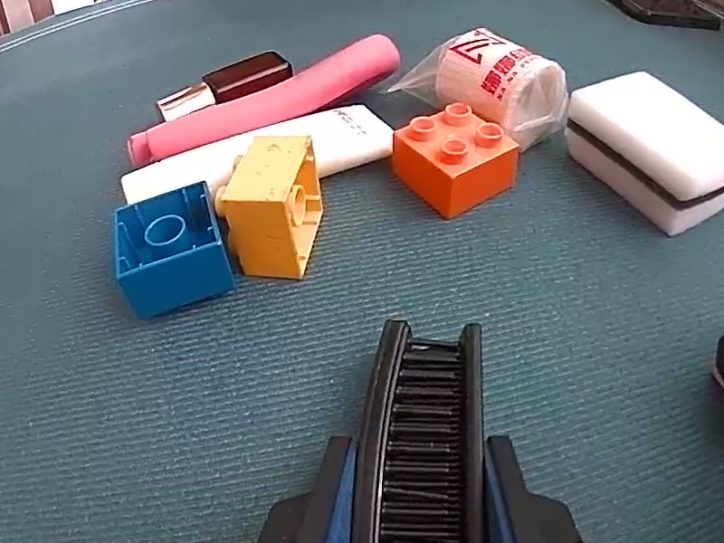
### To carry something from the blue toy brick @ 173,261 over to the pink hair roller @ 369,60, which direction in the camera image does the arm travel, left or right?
right

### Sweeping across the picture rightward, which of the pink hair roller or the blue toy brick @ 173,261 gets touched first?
the blue toy brick

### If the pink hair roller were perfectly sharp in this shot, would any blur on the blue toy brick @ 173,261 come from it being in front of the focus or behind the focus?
in front of the focus

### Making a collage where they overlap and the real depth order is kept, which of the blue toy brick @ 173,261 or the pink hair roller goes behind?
the pink hair roller

